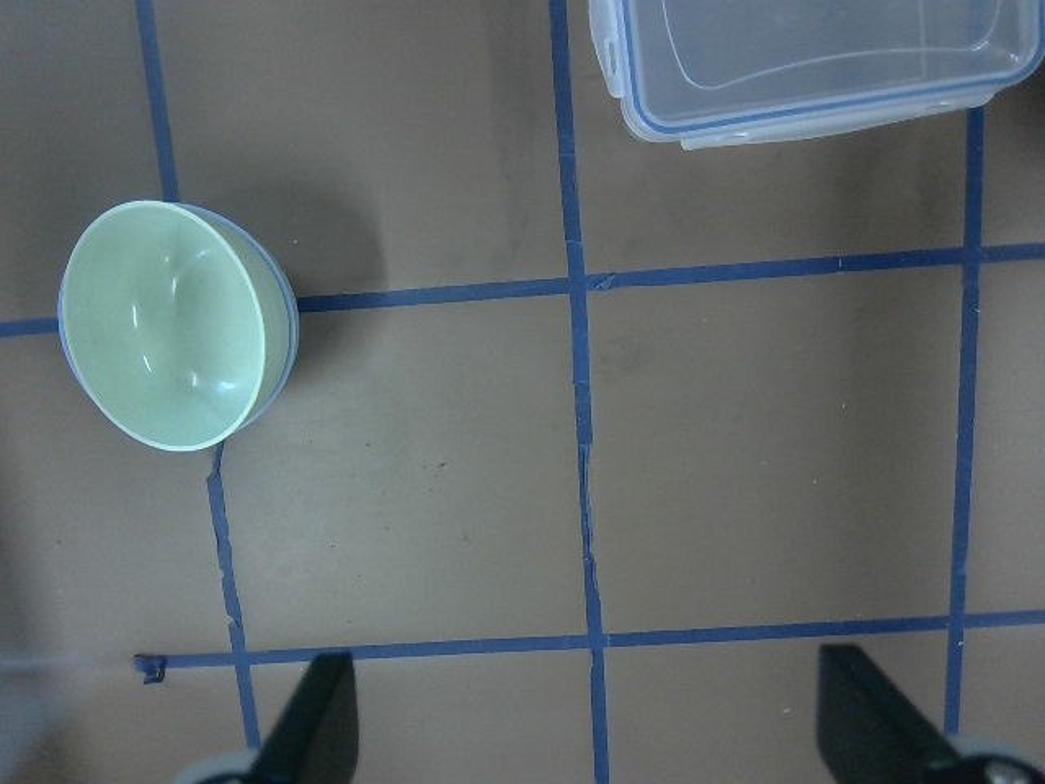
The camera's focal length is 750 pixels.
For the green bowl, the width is 13.5 cm.
